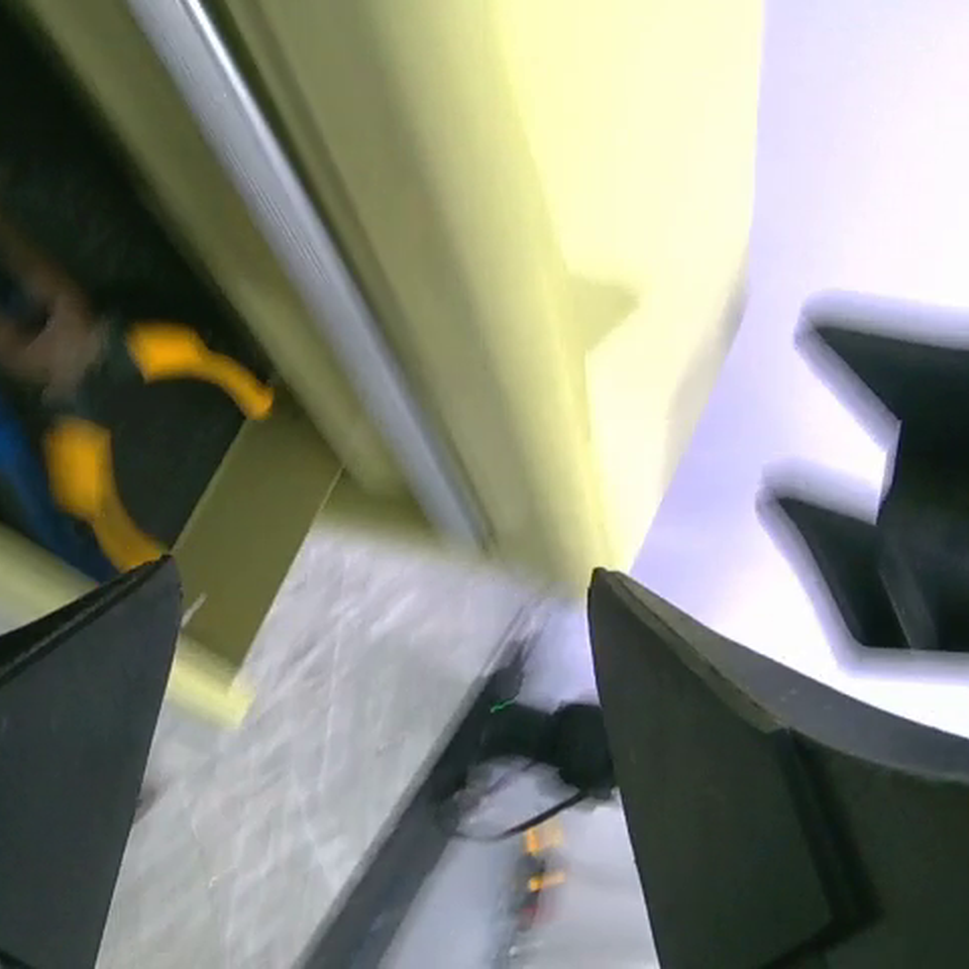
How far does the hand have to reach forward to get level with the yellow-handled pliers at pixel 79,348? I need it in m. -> 0.081 m
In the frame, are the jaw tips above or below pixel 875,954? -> above
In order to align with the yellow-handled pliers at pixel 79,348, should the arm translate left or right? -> left
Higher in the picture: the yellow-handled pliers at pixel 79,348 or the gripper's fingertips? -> the yellow-handled pliers at pixel 79,348
